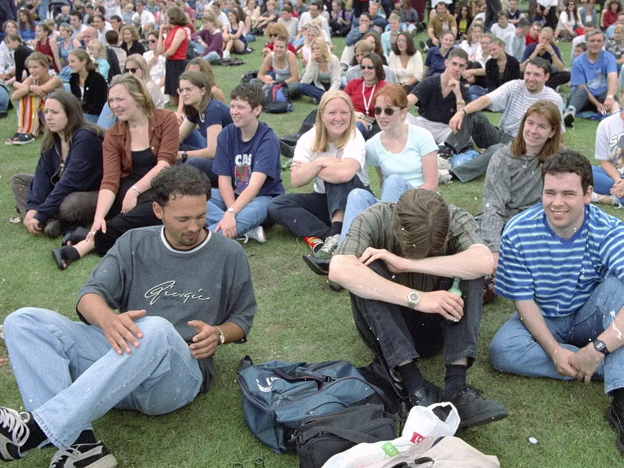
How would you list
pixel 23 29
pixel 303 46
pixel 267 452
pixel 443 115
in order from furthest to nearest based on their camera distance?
pixel 23 29 → pixel 303 46 → pixel 443 115 → pixel 267 452

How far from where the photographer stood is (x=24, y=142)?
30.8 ft

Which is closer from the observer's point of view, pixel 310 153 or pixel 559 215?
pixel 559 215

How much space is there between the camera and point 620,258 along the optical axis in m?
3.41

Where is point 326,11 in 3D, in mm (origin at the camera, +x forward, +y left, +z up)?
(18934, -410, 6488)

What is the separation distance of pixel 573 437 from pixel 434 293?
100 centimetres

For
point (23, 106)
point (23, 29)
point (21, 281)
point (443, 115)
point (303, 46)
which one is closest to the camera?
point (21, 281)

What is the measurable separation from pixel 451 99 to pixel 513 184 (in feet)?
9.92

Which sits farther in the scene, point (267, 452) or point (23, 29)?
point (23, 29)

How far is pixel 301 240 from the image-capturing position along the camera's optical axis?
19.1 feet

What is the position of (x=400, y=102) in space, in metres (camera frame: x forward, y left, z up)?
(5.21, -0.71, 1.05)

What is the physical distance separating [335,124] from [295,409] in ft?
9.40

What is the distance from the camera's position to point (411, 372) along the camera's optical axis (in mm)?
3382

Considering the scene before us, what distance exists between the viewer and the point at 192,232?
3.35 meters

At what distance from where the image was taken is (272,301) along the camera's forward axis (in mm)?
4794

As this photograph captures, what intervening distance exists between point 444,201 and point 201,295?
4.47 ft

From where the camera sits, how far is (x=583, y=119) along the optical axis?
32.4 feet

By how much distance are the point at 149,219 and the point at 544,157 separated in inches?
130

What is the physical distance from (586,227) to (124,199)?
12.7 ft

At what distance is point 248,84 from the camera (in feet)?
19.2

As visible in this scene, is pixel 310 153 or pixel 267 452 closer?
pixel 267 452

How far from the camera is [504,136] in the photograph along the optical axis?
7497 millimetres

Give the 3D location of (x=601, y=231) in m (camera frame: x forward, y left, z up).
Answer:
(3.49, -1.56, 0.02)
